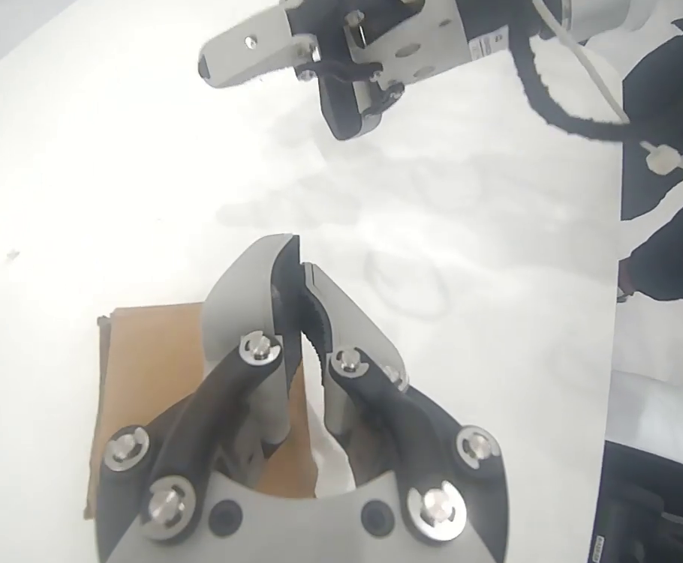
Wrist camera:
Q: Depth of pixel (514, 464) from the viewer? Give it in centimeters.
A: 22.2 centimeters.
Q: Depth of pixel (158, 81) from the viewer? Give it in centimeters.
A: 31.5 centimeters.
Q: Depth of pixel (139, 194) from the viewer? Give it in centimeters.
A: 26.6 centimeters.
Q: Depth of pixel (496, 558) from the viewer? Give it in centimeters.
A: 6.3 centimeters.
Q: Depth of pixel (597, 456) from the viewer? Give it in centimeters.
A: 23.0 centimeters.
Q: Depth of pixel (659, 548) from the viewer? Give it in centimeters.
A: 54.7 centimeters.
